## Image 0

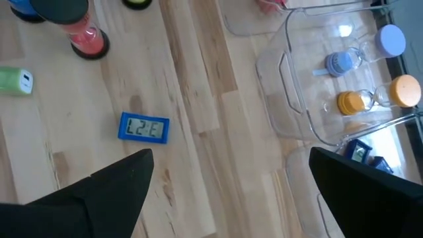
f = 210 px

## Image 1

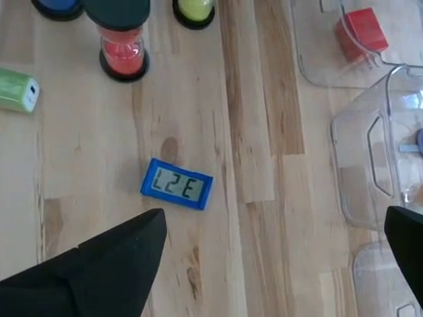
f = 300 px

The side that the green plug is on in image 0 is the left.
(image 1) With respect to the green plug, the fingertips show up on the right side of the frame.
